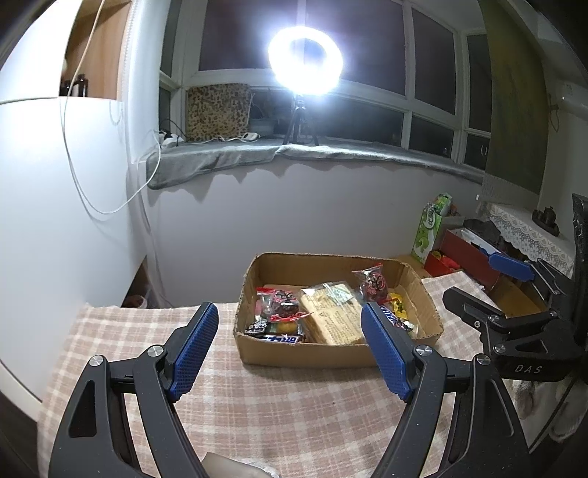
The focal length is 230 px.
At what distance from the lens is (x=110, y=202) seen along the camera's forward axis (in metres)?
0.44

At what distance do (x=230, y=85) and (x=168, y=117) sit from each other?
40.4cm

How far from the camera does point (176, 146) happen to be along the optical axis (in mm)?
757

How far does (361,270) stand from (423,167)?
26.85 inches

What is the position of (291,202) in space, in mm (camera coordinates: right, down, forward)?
(4, -135, 721)

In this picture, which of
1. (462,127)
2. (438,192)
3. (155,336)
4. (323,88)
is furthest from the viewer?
(462,127)

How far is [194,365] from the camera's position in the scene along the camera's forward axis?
0.08 metres

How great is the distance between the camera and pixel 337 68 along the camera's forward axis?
2.058 ft

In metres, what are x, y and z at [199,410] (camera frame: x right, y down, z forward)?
(-0.101, 0.185, 0.189)

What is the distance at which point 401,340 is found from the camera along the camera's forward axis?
0.265 feet

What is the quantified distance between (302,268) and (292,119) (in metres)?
0.59

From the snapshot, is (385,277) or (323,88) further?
(323,88)

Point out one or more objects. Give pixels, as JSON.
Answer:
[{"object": "ring light", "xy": [304, 57]}]

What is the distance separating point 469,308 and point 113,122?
75.6 centimetres

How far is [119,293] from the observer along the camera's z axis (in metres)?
0.47

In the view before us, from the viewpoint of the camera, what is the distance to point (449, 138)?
154.4 cm

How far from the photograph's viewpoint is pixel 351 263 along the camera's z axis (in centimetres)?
36.8
